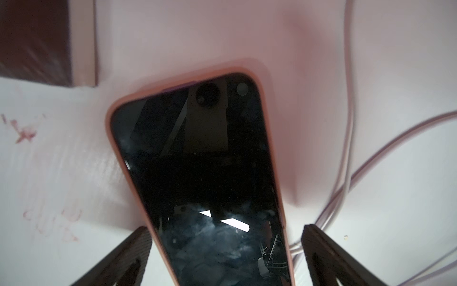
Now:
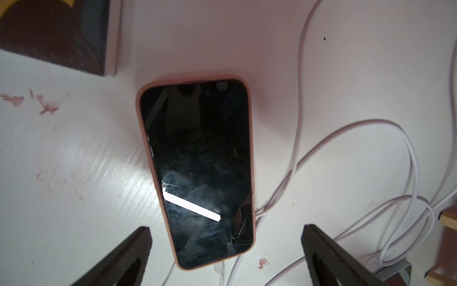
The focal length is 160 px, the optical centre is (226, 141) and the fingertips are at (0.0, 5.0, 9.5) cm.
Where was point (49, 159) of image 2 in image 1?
[33, 195]
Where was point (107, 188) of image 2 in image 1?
[103, 225]
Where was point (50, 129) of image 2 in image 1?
[30, 160]
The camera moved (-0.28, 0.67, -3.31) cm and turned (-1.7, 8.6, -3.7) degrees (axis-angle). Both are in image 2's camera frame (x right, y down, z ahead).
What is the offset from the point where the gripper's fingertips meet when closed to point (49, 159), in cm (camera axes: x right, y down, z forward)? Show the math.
Same point in image 1: (33, 195)
Lens distortion: small
Corrected for the turn = (33, 195) rotated by (1.7, -8.6, 3.7) degrees = (-41, 186)
Disparity in x = -41 − 49 = -90 px
Pixels from centre = -41 − 226 = -267 px
Depth = (focal length × move right − pixels from centre × move ahead) / disparity = (160 × (-0.28) − (-267) × (-3.31)) / (-90) = (-44.8 − 883.77) / (-90) = -928.57 / (-90) = 10.3 cm
Right of the camera = (x − centre x) × depth / focal length = (49 − 226) × 10.3 / 160 = -11.4 cm
Down from the camera = (y − centre y) × depth / focal length = (159 − 141) × 10.3 / 160 = 1.2 cm
From the fingertips = (right, down, depth) − fingertips = (-11.4, 1.2, 10.3) − (0.0, 5.0, 9.5) = (-11.4, -3.8, 0.8) cm
Would closing now pinch that exact spot? no
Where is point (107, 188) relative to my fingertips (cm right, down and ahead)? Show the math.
Same point in image 1: (103, 225)
Lens distortion: small
Corrected for the turn = (103, 225) rotated by (1.7, -8.6, 3.7) degrees = (56, 221)
Disparity in x = 56 − 107 = -51 px
Pixels from centre = 56 − 226 = -170 px
Depth = (focal length × move right − pixels from centre × move ahead) / disparity = (160 × (-0.28) − (-170) × (-3.31)) / (-51) = (-44.8 − 562.7) / (-51) = -607.5 / (-51) = 11.9 cm
Right of the camera ≈ -8.9 cm
Down from the camera ≈ 3.2 cm
From the fingertips = (right, down, depth) − fingertips = (-8.9, 3.2, 11.9) − (0.0, 5.0, 9.5) = (-8.9, -1.8, 2.4) cm
Would closing now pinch that exact spot? no
